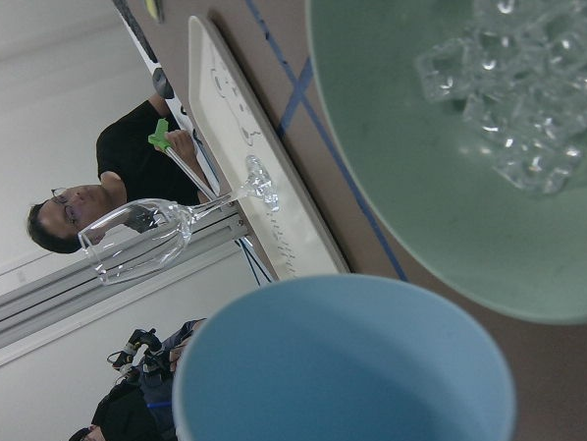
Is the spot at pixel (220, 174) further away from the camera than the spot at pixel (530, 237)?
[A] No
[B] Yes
B
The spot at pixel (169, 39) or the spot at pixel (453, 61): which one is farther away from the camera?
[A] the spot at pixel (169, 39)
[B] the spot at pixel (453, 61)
A
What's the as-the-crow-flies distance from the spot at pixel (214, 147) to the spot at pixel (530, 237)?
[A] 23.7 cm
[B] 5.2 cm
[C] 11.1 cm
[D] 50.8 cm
D
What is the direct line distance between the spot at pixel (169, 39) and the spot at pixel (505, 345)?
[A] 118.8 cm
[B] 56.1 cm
B
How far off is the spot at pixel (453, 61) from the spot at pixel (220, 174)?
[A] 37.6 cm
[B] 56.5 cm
B
